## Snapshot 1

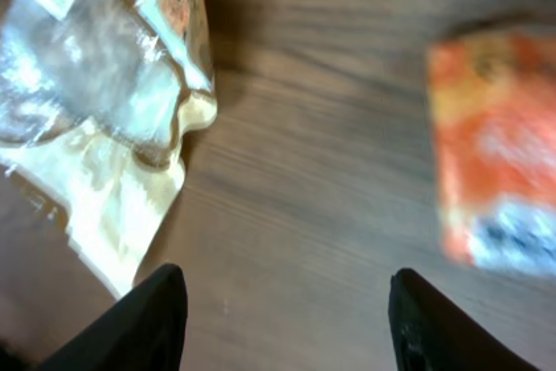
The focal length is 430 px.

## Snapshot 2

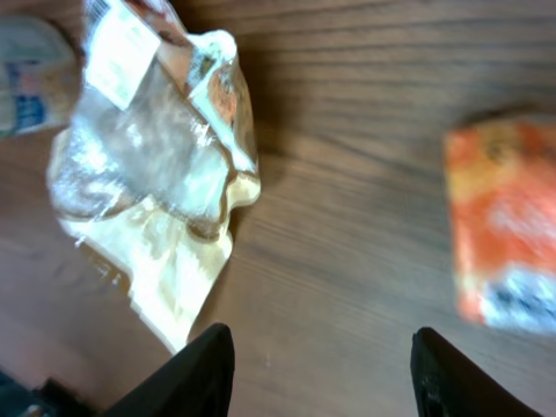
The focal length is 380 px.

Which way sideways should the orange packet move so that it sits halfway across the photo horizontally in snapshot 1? Left
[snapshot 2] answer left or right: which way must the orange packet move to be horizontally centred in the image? Left
